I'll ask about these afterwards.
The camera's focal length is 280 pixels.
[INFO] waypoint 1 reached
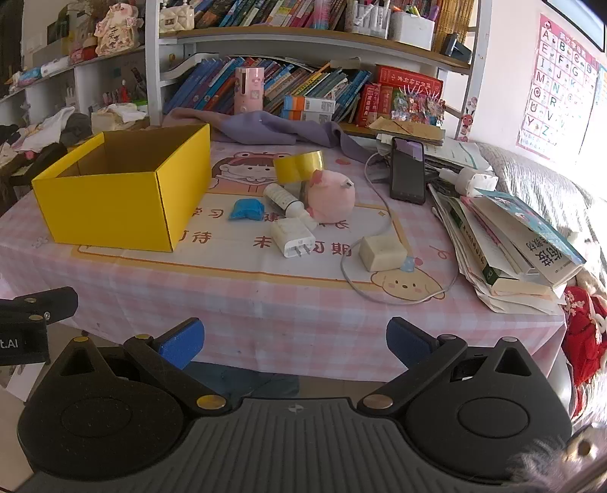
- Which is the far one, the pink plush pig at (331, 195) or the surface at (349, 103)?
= surface at (349, 103)
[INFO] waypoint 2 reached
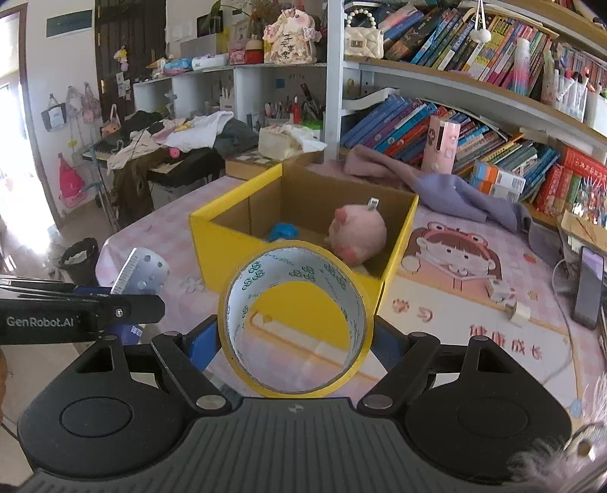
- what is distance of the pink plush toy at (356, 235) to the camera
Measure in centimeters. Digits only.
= 37.4
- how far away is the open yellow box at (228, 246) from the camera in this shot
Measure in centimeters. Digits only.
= 31.6
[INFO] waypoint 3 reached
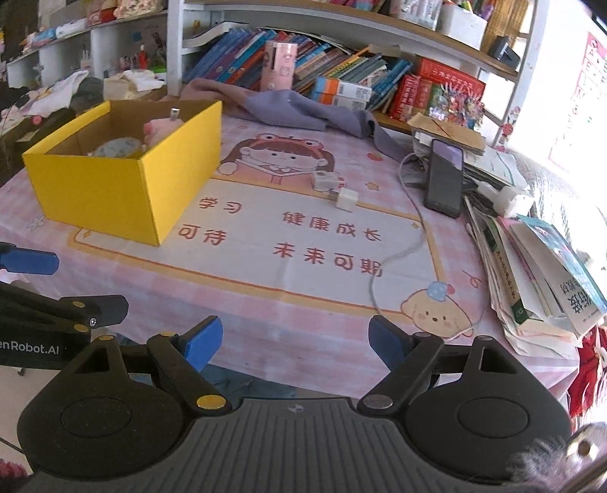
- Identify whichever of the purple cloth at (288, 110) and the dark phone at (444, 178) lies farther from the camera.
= purple cloth
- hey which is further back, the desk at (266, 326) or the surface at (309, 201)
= surface at (309, 201)
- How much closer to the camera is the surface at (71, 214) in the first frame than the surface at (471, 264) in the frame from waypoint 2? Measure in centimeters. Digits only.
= 12.7
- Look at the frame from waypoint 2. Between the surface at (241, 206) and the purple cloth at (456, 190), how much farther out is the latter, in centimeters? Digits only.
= 16.1
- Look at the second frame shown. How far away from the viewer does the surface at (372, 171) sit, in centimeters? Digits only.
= 64.3
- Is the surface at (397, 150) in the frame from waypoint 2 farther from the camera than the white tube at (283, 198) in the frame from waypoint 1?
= Yes.
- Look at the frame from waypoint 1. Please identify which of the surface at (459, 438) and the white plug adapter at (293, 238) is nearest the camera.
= surface at (459, 438)
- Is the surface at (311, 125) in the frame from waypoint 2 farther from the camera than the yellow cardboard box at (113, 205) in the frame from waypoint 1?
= Yes.
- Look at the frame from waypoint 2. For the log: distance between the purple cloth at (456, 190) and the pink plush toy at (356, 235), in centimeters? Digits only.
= 36.7
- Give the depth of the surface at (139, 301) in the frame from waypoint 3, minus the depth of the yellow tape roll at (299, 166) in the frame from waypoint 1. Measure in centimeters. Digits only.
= -14.9
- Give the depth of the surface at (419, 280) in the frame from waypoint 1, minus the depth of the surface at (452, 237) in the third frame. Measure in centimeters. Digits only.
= -6.1
